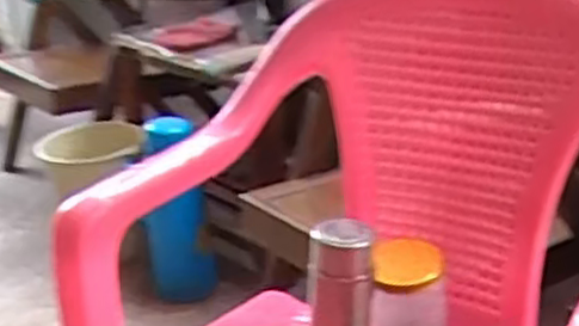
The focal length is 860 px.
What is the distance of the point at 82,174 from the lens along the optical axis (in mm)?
1654

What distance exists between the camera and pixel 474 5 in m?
0.836

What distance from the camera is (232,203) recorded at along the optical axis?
1.655m

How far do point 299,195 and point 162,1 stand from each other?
0.717m

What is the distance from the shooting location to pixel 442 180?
92.4 cm

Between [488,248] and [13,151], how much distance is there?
64.61 inches

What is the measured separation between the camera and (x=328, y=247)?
0.783 metres

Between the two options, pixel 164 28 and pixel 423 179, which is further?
pixel 164 28

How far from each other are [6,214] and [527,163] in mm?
1413

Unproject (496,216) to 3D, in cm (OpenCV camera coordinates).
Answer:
(21.8, 5.7, 89.7)

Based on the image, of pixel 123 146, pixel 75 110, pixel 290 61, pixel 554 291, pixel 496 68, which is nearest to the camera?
pixel 496 68

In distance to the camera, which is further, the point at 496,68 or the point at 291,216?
the point at 291,216

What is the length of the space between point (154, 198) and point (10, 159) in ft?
4.898

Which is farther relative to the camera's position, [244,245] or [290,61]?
[244,245]

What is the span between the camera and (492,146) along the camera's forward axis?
2.912 feet

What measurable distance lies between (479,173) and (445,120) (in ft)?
0.225

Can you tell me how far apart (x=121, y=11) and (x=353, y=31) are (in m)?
1.070

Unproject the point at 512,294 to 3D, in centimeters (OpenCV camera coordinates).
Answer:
(23.4, 13.7, 88.7)

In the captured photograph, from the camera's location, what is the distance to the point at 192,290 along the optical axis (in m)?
1.744

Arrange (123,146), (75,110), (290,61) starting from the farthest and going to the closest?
(75,110) → (123,146) → (290,61)

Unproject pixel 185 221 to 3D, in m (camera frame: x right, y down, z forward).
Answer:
(-0.191, 0.108, 1.591)

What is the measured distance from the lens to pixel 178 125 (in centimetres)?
158.7

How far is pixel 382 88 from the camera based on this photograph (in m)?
0.927
